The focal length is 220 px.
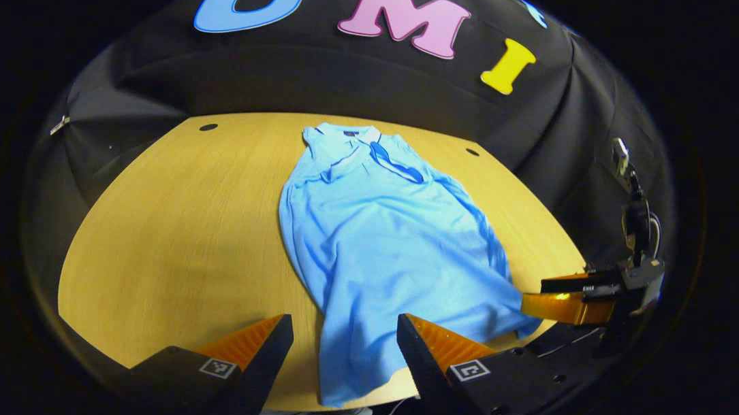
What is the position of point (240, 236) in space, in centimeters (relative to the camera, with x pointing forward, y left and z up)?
(21.6, 14.7, -3.6)

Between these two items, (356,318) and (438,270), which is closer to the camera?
(356,318)

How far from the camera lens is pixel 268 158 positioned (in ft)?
1.161

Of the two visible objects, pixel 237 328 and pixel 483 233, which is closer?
pixel 237 328

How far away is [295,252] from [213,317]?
0.117 m

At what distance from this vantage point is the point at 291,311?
6.61 inches

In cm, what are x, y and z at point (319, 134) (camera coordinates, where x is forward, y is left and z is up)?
(45.5, 10.9, 18.8)

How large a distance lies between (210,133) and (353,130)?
1.183 ft

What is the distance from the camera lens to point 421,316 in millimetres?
191

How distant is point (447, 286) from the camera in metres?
0.227

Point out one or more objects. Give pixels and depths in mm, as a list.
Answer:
- table (186, 245): 180 mm
- shirt (382, 245): 254 mm

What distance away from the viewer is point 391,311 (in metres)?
0.188

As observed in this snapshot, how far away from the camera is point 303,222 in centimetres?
25.2

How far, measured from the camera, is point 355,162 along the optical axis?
386 mm

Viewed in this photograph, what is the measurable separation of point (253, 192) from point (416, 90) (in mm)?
575

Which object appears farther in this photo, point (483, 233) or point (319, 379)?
point (483, 233)

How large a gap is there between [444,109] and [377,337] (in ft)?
2.422

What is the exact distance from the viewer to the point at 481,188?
46.9cm
